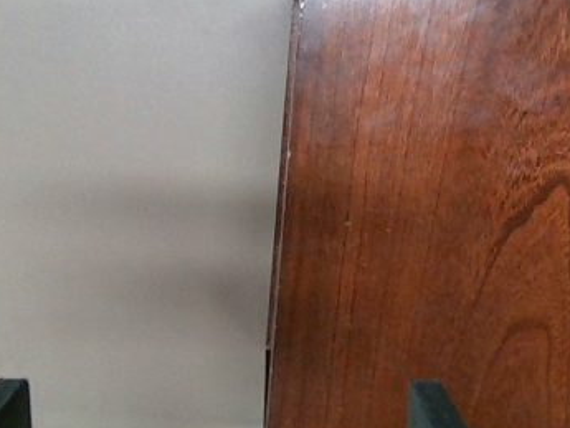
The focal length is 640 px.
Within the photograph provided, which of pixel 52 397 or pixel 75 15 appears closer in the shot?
pixel 75 15

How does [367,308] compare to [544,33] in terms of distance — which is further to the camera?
[367,308]

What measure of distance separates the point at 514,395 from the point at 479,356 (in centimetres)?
3.5

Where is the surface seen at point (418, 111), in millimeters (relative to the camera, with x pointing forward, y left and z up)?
(359, -75, 58)

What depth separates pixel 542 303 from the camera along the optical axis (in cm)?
39.2

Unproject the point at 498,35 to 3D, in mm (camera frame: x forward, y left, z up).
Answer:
(350, -117, 99)

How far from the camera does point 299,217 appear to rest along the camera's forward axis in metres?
0.373

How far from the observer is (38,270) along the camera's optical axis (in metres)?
0.596

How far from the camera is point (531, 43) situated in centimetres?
35.1

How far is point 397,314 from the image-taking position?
391mm

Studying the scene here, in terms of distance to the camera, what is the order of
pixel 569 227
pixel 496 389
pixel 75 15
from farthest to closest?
pixel 75 15, pixel 496 389, pixel 569 227

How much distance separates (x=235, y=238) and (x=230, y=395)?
0.518ft

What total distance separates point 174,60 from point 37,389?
13.58 inches

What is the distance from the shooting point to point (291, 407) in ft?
1.327

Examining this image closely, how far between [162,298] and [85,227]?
98 mm

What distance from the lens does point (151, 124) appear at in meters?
0.565

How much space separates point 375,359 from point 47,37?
1.265 feet

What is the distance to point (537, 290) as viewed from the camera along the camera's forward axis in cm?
39.0

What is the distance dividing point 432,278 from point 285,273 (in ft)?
0.285

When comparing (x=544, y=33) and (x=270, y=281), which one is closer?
(x=544, y=33)

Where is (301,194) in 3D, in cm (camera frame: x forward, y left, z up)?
(37.0, -0.9, 1.2)

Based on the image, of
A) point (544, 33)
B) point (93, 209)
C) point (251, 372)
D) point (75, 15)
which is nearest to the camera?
point (544, 33)

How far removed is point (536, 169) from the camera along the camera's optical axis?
370 millimetres
